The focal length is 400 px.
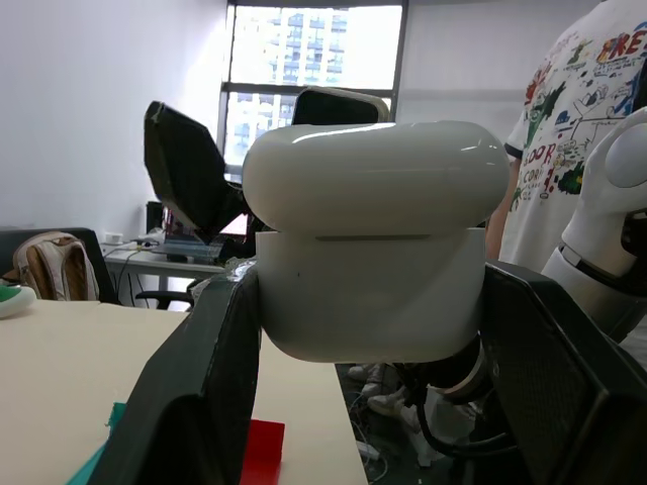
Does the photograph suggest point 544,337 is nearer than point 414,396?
Yes

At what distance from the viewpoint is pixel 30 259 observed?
95.9cm

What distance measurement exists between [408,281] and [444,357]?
19 mm

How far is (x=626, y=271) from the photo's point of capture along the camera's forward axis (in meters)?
0.236

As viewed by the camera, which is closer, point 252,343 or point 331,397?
point 252,343

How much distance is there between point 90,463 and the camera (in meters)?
0.315

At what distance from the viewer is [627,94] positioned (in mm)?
501

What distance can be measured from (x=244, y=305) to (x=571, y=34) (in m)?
0.796

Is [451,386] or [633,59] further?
[633,59]

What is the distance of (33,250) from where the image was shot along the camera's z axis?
97.2 cm

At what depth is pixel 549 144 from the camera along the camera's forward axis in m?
0.612

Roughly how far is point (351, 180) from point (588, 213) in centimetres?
24.0

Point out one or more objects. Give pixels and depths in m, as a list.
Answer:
- person (567, 131): 0.580 m
- case (374, 244): 0.085 m

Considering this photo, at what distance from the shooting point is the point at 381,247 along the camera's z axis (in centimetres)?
8.5

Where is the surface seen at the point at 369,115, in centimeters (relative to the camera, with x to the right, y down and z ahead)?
(2.3, -6.1, 17.8)

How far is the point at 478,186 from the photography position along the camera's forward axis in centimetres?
7.6

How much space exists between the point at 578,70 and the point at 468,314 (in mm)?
683

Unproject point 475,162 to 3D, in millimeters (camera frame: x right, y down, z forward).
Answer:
(30, -17, 75)
